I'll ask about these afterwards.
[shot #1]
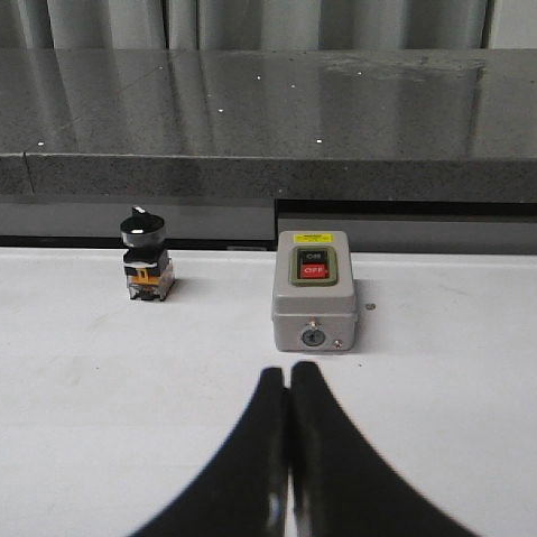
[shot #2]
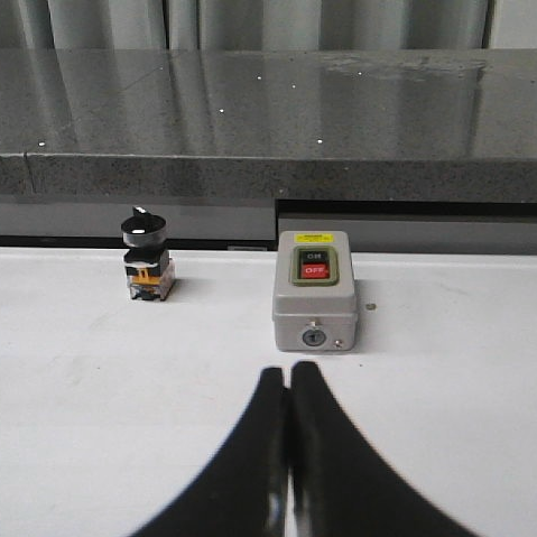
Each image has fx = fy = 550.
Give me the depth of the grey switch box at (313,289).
37.9 centimetres
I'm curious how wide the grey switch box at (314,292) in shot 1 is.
5.7 centimetres
